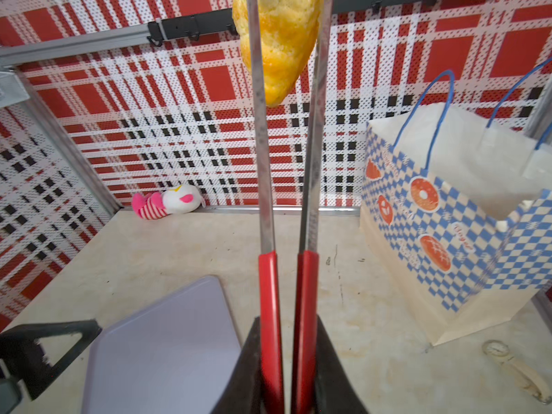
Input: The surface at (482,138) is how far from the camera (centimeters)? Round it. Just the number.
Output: 36
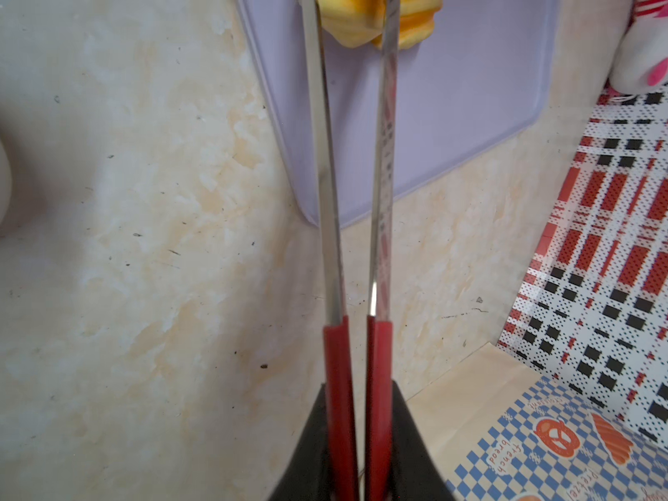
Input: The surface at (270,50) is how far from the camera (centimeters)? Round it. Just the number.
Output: 18
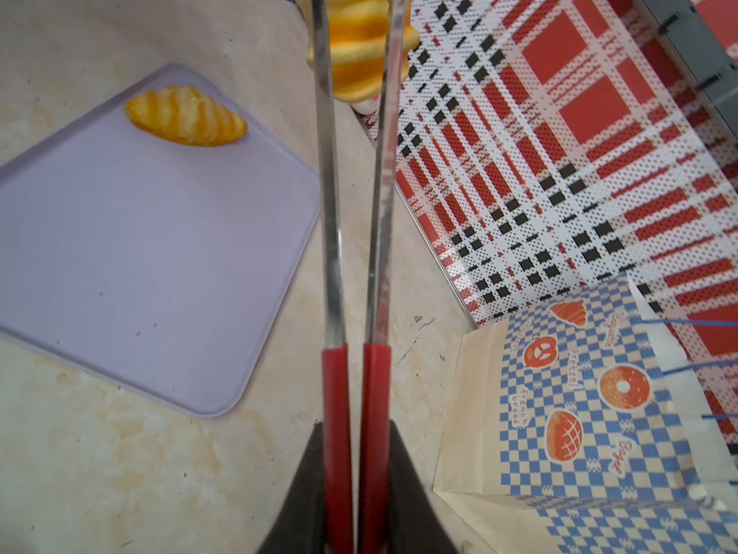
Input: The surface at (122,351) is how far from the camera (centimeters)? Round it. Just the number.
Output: 26
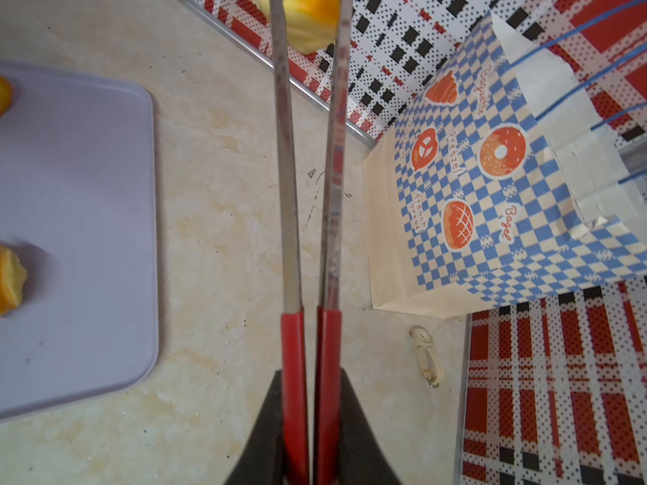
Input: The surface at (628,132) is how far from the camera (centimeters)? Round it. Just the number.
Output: 45
